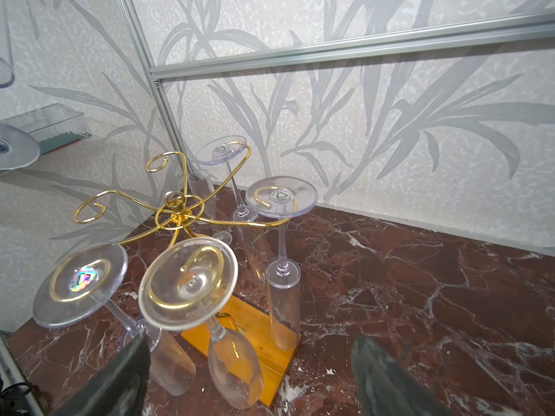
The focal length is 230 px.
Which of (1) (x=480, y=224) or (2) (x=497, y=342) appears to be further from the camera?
(1) (x=480, y=224)

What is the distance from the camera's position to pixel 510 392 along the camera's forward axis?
1.266 ft

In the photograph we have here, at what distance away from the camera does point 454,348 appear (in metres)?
0.432

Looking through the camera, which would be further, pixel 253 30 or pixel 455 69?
pixel 253 30

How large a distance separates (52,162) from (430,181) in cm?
98.2

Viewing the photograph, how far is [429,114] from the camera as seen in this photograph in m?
0.534

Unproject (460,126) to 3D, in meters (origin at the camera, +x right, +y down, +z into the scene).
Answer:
(0.361, -0.154, 0.525)

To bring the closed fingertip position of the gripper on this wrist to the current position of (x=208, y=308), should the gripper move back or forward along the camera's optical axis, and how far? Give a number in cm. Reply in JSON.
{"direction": "forward", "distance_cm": 4.9}

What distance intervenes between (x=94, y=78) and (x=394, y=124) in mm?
822

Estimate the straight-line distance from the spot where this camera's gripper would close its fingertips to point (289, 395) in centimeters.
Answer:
38.5

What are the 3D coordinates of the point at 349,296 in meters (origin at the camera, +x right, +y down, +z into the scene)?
(0.146, 0.175, 0.512)

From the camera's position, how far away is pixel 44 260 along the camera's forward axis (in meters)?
0.593

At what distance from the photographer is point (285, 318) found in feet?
1.074

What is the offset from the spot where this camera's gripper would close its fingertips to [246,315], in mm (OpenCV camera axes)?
(-54, 157, 384)

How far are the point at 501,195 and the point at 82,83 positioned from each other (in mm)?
1073

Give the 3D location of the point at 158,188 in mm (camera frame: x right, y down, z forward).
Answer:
(-482, -73, 889)

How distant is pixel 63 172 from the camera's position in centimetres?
59.9

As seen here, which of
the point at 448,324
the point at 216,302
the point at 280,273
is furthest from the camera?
the point at 448,324

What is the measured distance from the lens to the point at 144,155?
2.661 feet

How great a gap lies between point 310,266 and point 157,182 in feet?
2.205

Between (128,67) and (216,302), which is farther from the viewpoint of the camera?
(128,67)

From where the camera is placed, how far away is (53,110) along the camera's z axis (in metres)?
0.550

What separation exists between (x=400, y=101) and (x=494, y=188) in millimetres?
265

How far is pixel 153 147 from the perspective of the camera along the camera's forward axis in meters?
0.834

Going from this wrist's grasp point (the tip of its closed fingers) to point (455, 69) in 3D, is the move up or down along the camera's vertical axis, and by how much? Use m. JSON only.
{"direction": "up", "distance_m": 0.288}

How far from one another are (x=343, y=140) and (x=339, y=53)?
198 millimetres

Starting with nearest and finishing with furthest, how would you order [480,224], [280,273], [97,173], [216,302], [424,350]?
[216,302] → [280,273] → [424,350] → [480,224] → [97,173]
